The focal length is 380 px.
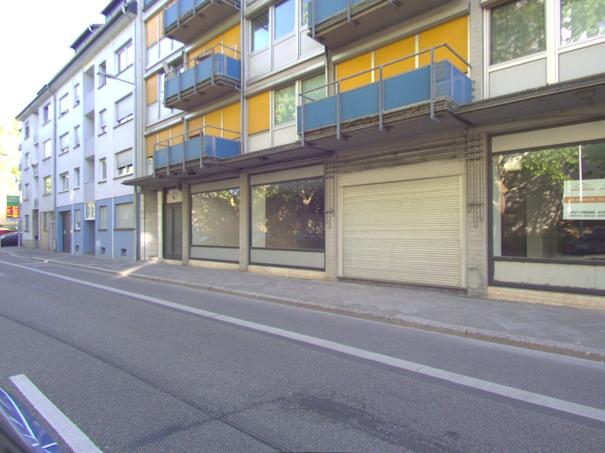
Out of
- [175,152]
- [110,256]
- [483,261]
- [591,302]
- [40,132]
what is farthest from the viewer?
[40,132]

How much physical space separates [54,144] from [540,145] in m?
33.6

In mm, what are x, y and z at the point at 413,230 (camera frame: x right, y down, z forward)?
(2659, 89, 8921)

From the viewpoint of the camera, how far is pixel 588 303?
650 centimetres

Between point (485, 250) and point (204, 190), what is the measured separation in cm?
1095

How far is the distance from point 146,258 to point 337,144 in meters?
13.1

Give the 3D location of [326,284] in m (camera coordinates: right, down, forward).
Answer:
(0.65, 1.52, 10.24)

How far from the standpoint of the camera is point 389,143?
9.21 metres

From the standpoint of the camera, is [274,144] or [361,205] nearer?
[361,205]

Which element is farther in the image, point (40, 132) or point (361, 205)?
point (40, 132)

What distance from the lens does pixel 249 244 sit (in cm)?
1318

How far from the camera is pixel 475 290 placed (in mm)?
7815

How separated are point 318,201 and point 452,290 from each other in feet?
46.7

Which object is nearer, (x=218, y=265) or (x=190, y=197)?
(x=218, y=265)

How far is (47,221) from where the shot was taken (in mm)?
31520

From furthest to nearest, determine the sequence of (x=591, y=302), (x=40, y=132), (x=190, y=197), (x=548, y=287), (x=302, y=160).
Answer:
(x=40, y=132)
(x=190, y=197)
(x=302, y=160)
(x=548, y=287)
(x=591, y=302)

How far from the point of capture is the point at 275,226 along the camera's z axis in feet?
63.9

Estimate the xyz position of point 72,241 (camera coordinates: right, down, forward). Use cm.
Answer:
(-1580, 98, 2668)

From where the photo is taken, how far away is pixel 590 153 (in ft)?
24.6

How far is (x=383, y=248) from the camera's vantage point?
9.45 m

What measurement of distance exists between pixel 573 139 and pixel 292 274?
7837 mm

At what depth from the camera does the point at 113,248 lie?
70.4 ft

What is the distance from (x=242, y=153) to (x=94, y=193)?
49.8ft
